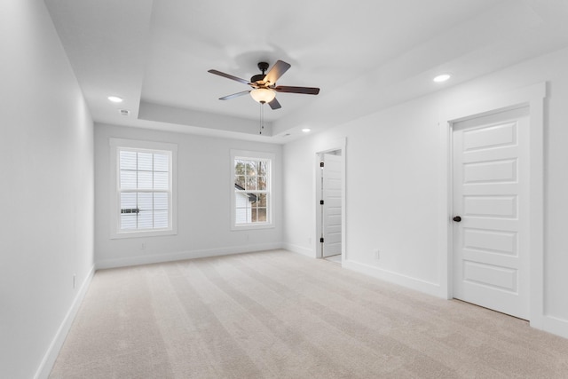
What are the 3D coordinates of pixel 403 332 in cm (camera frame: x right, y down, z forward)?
(106, 127, 256)

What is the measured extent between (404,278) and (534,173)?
193 cm

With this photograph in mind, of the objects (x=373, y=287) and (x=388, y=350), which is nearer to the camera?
(x=388, y=350)

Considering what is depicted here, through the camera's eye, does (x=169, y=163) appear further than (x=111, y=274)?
Yes

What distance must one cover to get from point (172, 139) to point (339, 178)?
3.41 m

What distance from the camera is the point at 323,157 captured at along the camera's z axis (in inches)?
227

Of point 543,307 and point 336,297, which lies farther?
point 336,297

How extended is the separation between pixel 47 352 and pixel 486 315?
379 cm

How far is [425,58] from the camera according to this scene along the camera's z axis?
2881 millimetres

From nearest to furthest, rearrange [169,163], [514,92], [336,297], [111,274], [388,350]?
1. [388,350]
2. [514,92]
3. [336,297]
4. [111,274]
5. [169,163]

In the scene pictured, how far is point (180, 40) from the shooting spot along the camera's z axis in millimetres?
2852

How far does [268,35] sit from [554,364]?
351 centimetres

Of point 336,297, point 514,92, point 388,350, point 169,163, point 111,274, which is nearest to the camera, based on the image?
point 388,350

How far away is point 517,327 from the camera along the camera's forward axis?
8.68ft

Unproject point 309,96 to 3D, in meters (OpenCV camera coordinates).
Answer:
(0.39, -1.42, 4.41)

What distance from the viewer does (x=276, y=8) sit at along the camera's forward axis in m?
2.39

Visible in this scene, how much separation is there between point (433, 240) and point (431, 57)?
2083mm

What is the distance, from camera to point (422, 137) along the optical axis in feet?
12.1

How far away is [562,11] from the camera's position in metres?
2.01

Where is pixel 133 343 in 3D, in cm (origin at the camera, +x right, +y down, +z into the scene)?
(-126, 128, 242)

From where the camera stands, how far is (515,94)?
2793 millimetres

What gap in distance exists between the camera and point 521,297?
2.82 meters

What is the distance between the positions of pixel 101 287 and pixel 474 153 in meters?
4.92
